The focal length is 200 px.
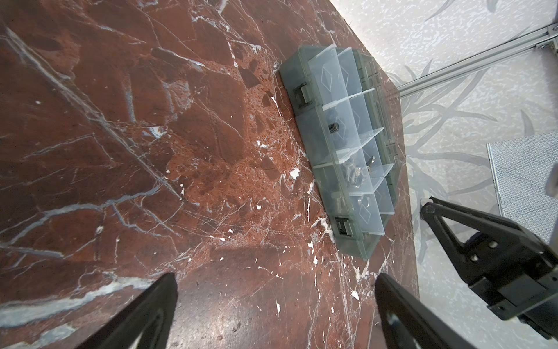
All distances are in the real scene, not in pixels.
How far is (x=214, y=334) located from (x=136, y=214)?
0.124m

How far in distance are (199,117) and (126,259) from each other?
12.7cm

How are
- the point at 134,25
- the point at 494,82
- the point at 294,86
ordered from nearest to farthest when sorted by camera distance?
1. the point at 134,25
2. the point at 294,86
3. the point at 494,82

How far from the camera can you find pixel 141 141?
15.9 centimetres

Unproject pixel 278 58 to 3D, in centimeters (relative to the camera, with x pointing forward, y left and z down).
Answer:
(28.5, 0.0, -15.8)

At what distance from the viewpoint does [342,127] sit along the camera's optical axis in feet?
1.013

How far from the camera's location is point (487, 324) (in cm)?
53.1

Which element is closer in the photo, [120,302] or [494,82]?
[120,302]

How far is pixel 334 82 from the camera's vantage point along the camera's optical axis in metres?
0.293

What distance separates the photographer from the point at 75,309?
124 millimetres

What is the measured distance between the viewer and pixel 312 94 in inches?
10.00

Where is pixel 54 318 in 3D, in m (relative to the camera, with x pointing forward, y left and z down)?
(0.118, 0.135, 0.082)

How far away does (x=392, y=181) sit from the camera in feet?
1.376

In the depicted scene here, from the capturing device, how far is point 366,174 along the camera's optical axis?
1.022 feet

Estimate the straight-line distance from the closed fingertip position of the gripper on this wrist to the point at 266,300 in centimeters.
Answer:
15.3

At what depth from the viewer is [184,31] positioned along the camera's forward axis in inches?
7.65

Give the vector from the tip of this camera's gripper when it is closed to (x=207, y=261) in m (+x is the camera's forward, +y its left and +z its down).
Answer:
(0.089, 0.065, 0.025)

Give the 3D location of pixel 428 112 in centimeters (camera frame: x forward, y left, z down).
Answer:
(69.1, -53.3, -20.4)

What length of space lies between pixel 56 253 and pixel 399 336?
0.635 ft

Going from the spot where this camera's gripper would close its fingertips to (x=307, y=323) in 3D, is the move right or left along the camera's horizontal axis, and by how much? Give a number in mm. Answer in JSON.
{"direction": "right", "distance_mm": 40}

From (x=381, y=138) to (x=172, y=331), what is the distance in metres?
0.427

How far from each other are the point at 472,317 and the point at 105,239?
2.825ft

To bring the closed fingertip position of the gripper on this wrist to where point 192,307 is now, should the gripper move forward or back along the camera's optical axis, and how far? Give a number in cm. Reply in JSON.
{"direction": "forward", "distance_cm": 7.6}

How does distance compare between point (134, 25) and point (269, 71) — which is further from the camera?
point (269, 71)

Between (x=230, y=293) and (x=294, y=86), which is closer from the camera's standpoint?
(x=230, y=293)

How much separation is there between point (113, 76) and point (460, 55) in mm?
875

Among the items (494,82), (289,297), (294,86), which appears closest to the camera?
(289,297)
